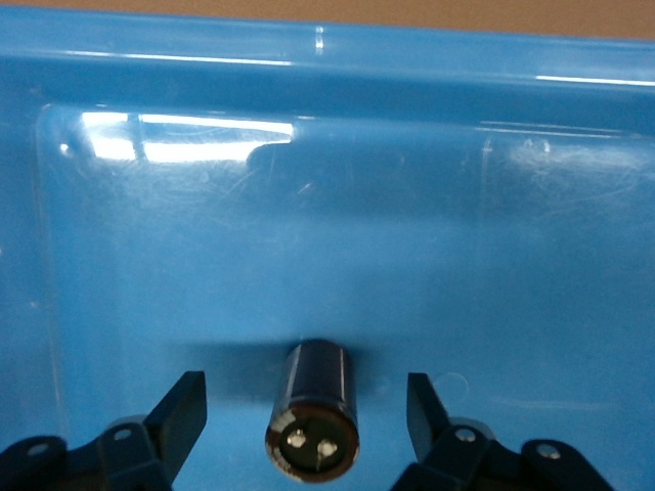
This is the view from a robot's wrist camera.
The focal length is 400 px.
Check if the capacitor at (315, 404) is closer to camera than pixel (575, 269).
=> yep
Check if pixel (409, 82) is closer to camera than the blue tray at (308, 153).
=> yep
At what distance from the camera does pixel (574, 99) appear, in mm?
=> In this image, the depth of pixel (574, 99) is roughly 131 mm.
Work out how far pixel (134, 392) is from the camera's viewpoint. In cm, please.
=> In this image, the depth of pixel (134, 392) is roughly 17.0 cm.
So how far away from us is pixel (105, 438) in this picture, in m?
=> Pixel (105, 438) lies at roughly 0.107 m from the camera.
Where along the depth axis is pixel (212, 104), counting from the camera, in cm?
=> The depth of pixel (212, 104) is 14.2 cm.
